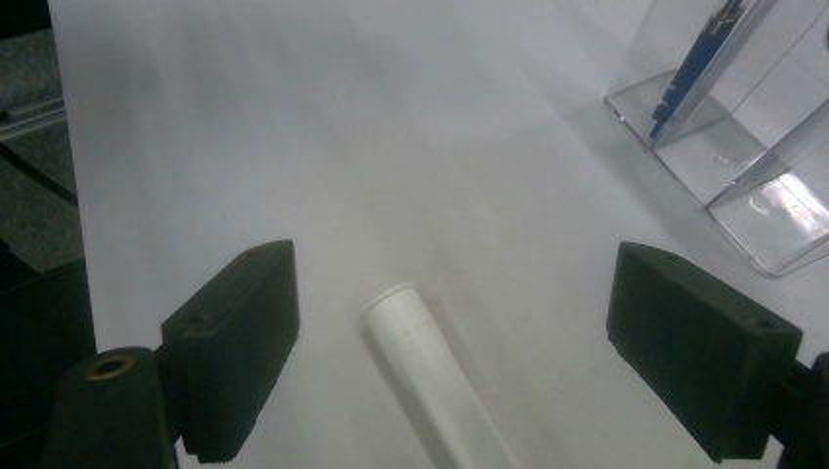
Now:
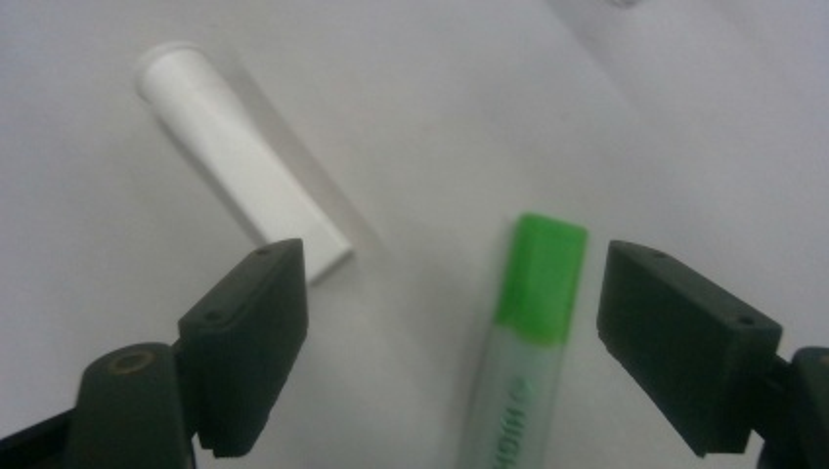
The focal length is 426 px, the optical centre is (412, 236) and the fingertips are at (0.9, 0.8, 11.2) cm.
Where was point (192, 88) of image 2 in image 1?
[411, 326]
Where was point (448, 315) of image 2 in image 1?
out of view
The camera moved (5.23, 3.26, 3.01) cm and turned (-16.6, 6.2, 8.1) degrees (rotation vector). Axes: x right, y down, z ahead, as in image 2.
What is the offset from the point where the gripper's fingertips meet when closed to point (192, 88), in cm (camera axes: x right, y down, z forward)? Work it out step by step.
Match in image 1: (411, 326)
Lens distortion: small
Corrected for the turn = (411, 326) rotated by (16.6, -6.2, -8.1) degrees = (369, 204)
Shift in x = 369 − 192 = 177 px
Pixels from centre = 369 − 412 = -43 px
Depth = (focal length × move right − pixels from centre × move ahead) / shift = (426 × 5.23 − (-43) × 3.01) / 177 = (2227.98 − (-129.43)) / 177 = 2357.41 / 177 = 13.3 cm
Right of the camera = (x − centre x) × depth / focal length = (192 − 412) × 13.3 / 426 = -6.9 cm
Down from the camera = (y − centre y) × depth / focal length = (88 − 236) × 13.3 / 426 = -4.6 cm
From the fingertips = (right, down, depth) − fingertips = (-6.9, -4.6, 13.3) − (0.9, 0.8, 11.2) = (-7.8, -5.4, 2.1) cm
Between the fingers? no
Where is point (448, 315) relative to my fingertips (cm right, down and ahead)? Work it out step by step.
Match in image 1: out of view, so can't triangulate
Depth by eye ≈ 14.7 cm
Right of the camera = (x − centre x) × depth / focal length = (448 − 412) × 14.7 / 426 = 1.2 cm
Down from the camera = (y − centre y) × depth / focal length = (315 − 236) × 14.7 / 426 = 2.7 cm
From the fingertips = (right, down, depth) − fingertips = (1.2, 2.7, 14.7) − (0.9, 0.8, 11.2) = (0.3, 1.9, 3.5) cm
Between the fingers? no
